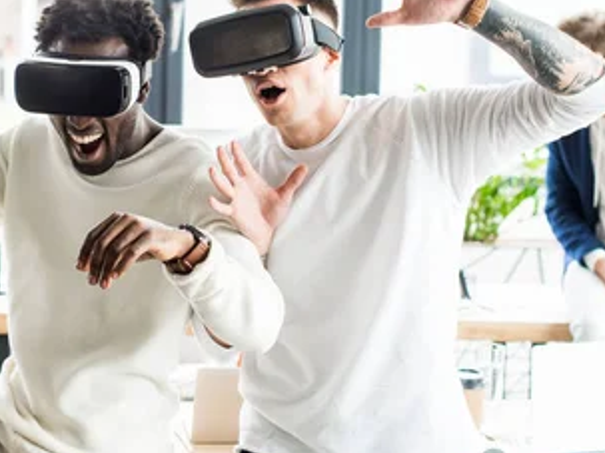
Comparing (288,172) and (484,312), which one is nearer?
(288,172)

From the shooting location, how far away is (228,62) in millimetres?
1755

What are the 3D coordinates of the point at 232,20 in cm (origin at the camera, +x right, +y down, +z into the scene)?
(-9, -27, 175)

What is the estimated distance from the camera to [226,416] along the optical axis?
2.31 m

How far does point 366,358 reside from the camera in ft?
6.07

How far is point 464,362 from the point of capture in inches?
206

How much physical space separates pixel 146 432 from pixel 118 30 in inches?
23.4

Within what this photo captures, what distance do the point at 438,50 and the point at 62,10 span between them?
12.0 ft

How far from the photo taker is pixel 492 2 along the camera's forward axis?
1.81 metres

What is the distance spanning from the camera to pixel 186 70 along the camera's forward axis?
17.4 feet

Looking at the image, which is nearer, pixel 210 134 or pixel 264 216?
pixel 264 216

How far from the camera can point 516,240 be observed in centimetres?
418

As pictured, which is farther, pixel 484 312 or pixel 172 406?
pixel 484 312

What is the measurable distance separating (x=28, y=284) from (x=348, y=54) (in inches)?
139

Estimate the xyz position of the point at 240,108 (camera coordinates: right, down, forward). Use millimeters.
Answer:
(-249, -474, 5388)

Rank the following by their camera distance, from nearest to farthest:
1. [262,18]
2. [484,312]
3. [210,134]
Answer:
[262,18] < [484,312] < [210,134]

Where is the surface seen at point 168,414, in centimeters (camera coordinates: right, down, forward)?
(-20, 28, 200)

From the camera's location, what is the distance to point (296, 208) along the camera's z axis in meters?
1.89

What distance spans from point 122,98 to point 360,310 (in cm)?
44

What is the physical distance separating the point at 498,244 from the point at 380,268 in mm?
2394

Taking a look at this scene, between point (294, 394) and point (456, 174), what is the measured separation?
1.29 ft

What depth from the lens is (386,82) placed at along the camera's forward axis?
17.9ft

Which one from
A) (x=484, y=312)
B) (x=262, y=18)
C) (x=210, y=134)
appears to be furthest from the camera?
(x=210, y=134)
